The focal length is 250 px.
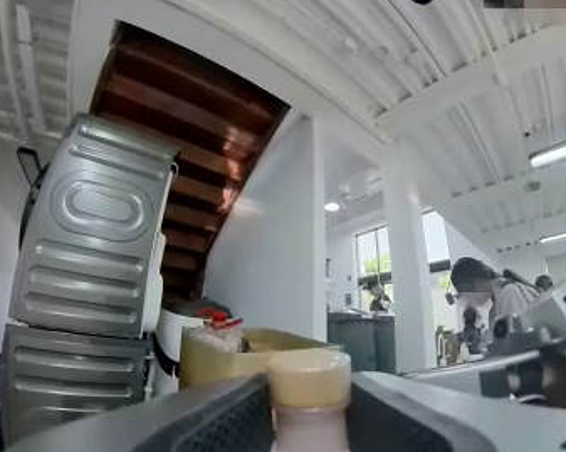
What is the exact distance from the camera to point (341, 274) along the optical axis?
3781mm

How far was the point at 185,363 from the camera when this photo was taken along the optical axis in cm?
97.8

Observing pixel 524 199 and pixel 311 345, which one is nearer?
pixel 311 345

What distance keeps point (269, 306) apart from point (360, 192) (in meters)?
1.891

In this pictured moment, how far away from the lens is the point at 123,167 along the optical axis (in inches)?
37.57

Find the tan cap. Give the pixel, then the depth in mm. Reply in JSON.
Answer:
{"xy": [311, 380], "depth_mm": 87}

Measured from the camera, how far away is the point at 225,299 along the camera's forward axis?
6.770 ft

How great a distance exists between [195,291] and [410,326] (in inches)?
82.91

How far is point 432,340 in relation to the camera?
153.3 cm

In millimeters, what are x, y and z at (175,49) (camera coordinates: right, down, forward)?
(-700, -1136, 1442)

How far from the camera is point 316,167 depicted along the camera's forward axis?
161.5 centimetres

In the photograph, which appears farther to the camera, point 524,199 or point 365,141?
point 524,199

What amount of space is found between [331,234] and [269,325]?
8.674 feet

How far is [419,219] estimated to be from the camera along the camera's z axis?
1.904 metres

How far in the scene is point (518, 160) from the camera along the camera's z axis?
6.993 feet

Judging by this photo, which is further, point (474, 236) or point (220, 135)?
point (474, 236)

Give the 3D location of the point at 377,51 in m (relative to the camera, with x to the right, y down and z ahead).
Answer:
(0.584, -1.167, 1.451)

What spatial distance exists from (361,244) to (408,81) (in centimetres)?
266.0
